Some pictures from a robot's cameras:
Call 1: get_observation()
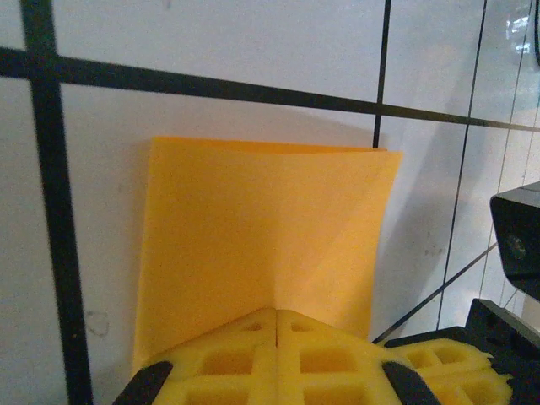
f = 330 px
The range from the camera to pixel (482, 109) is 19.8 cm.
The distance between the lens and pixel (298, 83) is 8.7 cm.
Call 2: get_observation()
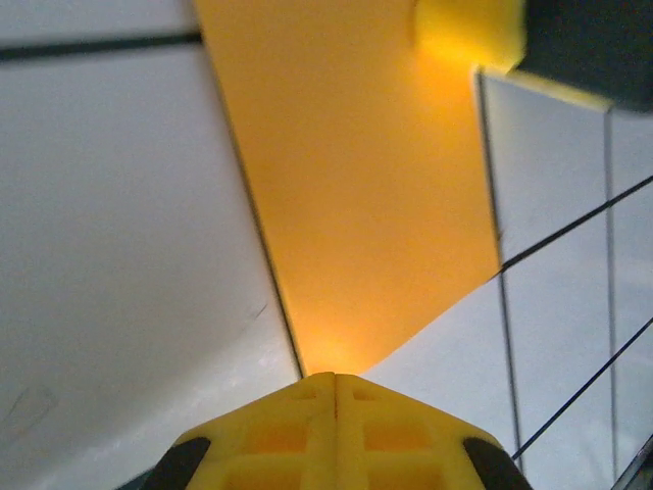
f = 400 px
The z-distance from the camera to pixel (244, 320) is 11.2 cm.
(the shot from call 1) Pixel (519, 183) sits 31.8 cm from the camera.
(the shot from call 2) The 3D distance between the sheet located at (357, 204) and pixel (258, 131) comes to 3.9 cm.
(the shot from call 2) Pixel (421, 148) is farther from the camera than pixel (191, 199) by 4.0 cm.
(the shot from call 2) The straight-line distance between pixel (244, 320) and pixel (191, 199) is 3.6 cm.
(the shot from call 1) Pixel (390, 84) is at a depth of 11.9 cm.
